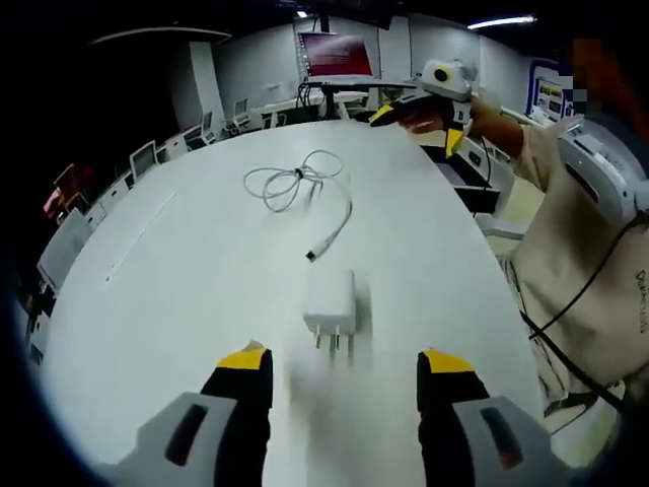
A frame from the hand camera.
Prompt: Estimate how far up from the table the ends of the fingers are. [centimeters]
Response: 3.2

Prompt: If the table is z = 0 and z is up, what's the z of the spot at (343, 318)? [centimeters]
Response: 3.1

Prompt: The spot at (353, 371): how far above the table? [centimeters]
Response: 0.0

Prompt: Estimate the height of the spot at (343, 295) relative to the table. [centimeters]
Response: 3.4

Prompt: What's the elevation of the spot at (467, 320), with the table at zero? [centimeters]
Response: 0.0

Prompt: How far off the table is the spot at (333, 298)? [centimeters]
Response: 3.4

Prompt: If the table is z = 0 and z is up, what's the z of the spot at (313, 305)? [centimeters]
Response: 3.4

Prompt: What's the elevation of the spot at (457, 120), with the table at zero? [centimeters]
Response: 9.8

